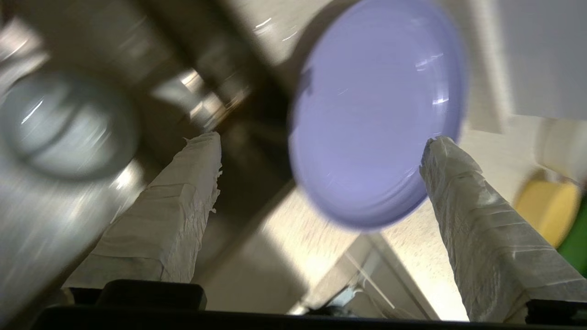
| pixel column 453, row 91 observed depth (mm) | 284 |
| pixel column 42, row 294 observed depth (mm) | 368 |
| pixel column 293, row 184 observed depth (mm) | 257 |
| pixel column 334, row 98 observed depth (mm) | 250 |
